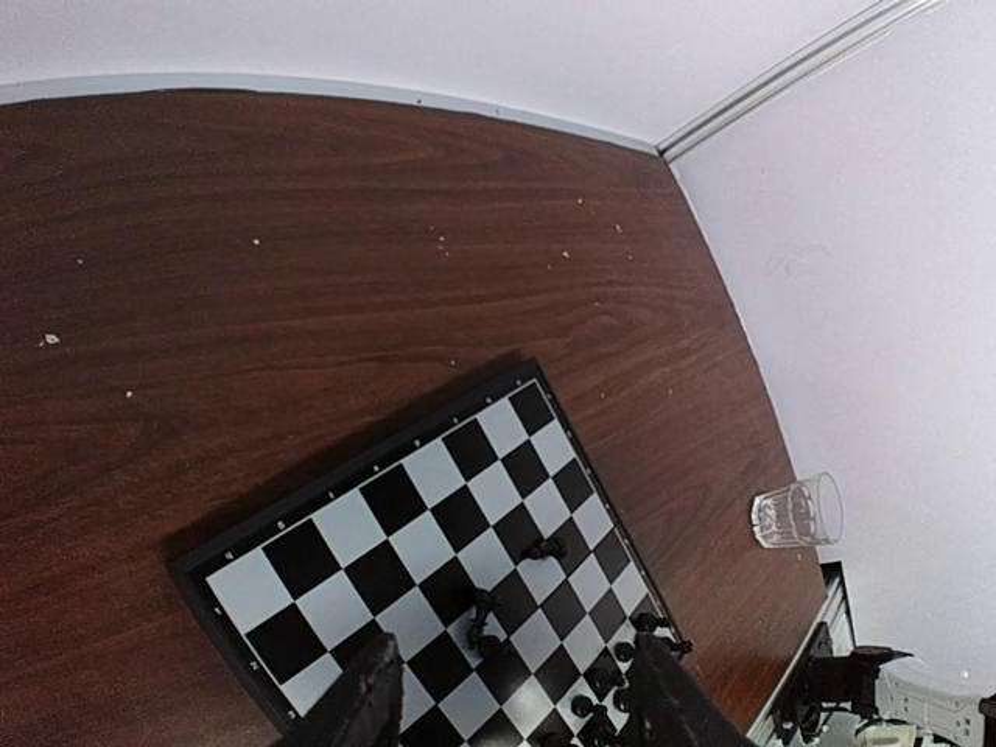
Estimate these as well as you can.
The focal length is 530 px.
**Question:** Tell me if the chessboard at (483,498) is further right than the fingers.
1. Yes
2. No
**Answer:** 2

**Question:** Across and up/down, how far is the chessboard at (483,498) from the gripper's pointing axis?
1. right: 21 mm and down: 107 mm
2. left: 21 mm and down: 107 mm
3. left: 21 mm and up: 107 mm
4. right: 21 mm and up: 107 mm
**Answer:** 2

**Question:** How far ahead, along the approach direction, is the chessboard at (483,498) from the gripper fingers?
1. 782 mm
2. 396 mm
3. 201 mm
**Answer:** 3

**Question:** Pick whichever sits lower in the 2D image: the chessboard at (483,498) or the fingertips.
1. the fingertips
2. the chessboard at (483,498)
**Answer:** 1

